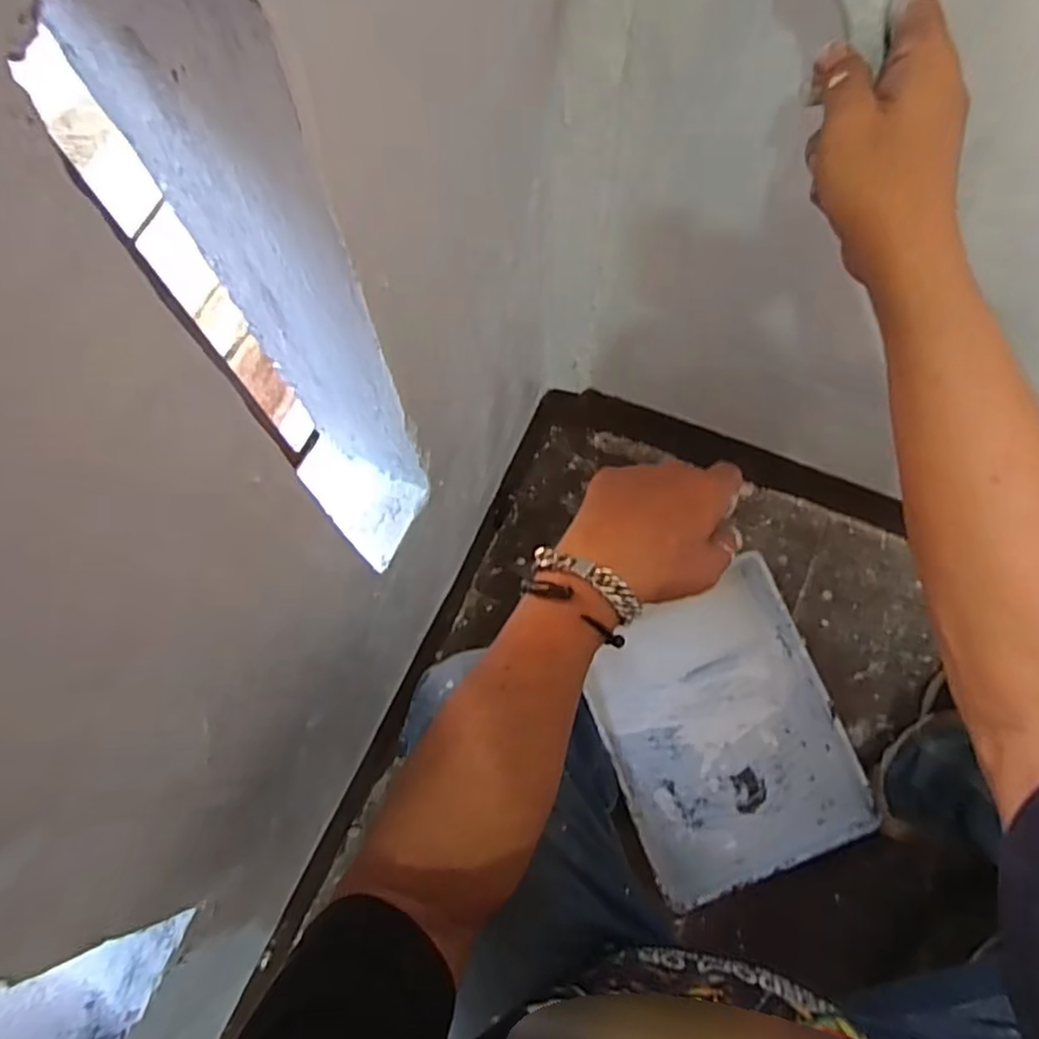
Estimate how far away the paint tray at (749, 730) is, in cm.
86.9
